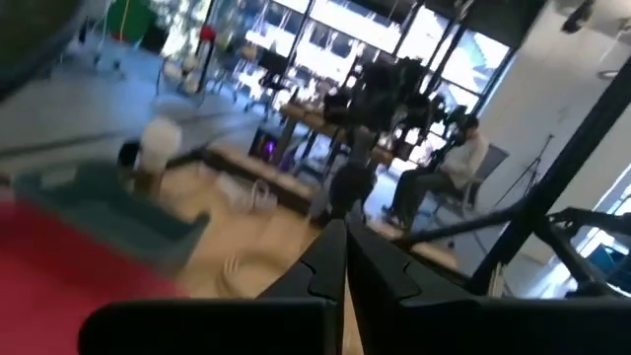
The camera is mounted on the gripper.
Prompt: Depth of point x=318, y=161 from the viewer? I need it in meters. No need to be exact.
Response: About 3.06 m

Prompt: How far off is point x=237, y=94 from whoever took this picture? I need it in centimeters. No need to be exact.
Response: About 424 cm

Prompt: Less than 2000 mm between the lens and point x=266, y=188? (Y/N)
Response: Y

